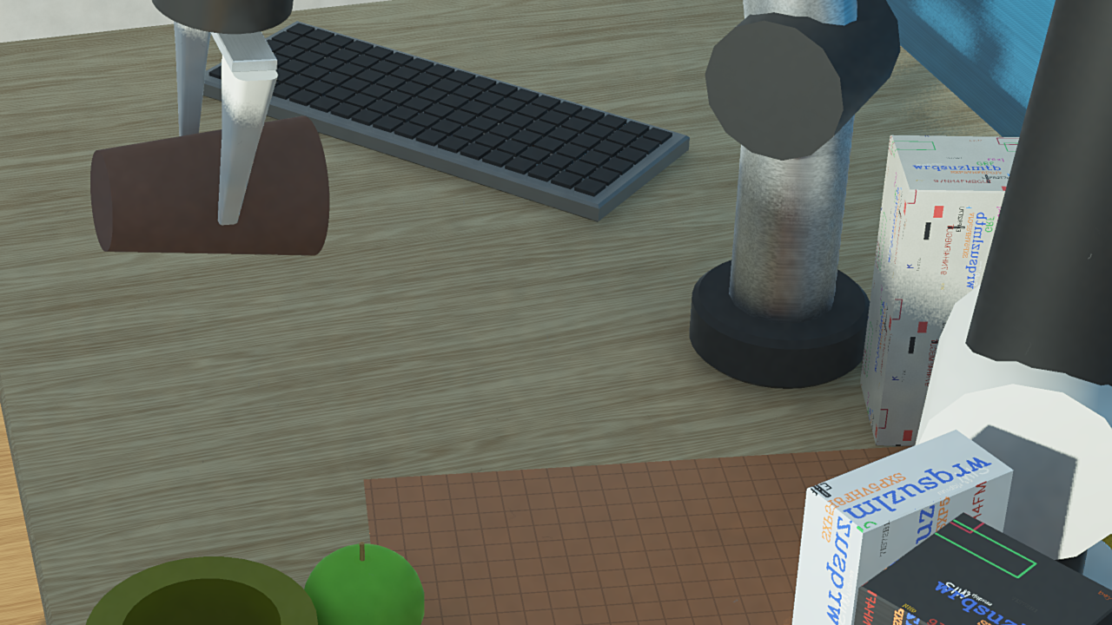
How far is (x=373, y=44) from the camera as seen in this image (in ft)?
5.486

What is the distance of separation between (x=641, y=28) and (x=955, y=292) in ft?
2.018

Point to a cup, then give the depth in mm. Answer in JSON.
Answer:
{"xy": [185, 194], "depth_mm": 1076}

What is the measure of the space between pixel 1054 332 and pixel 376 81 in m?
0.756

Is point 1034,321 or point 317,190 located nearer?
point 1034,321

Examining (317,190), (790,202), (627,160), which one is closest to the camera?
(317,190)

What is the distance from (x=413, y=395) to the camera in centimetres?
128.1

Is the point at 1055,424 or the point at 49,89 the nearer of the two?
the point at 1055,424

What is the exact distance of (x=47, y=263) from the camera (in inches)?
55.17

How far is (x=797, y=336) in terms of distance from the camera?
128.3cm

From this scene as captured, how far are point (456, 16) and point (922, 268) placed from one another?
0.676 m

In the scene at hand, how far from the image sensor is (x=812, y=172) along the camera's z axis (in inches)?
48.89

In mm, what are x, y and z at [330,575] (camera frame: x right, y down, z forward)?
(-111, 130, 1050)

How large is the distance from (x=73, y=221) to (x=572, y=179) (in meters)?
0.342

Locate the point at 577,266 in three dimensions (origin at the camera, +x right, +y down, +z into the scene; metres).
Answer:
(0.014, -0.031, 1.417)

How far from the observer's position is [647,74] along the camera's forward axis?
1.672 meters

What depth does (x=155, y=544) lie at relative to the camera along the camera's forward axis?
115.2cm

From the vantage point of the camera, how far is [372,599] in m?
1.041
